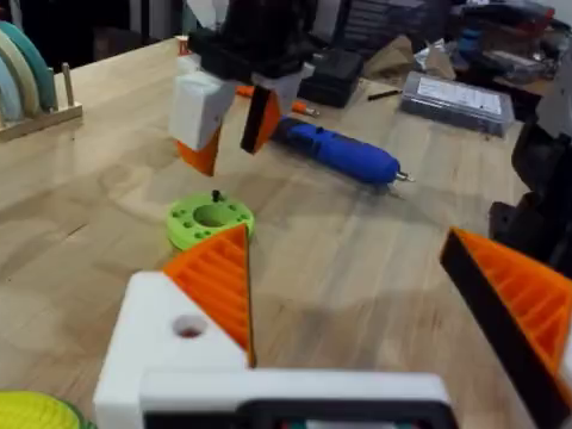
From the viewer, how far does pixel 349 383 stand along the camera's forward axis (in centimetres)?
10.4

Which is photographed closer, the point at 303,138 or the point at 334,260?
the point at 334,260

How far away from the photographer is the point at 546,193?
408mm

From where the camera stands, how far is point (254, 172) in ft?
1.831

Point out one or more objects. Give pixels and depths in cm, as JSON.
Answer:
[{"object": "small dark peg", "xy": [216, 196], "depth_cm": 45.0}, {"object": "disc rack", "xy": [41, 122], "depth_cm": 54.3}, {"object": "yellow corn vegetable", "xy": [12, 411], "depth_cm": 23.3}, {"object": "blue screwdriver", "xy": [339, 149], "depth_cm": 57.4}]

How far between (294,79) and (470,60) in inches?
47.05

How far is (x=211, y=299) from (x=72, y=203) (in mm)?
356

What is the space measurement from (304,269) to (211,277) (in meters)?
0.272

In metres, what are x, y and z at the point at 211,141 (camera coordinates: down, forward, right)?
(-0.070, 0.410, -0.071)

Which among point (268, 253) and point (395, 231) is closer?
point (268, 253)

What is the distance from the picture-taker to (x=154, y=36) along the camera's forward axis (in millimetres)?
2232

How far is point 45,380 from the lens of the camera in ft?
0.920

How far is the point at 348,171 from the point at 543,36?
4.569ft

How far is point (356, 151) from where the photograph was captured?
56.5cm

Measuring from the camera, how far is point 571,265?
41.6 cm

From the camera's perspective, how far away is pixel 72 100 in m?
0.577

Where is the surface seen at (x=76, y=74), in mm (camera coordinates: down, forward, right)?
(-242, 722, -361)

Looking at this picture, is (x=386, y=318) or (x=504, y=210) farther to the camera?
(x=504, y=210)
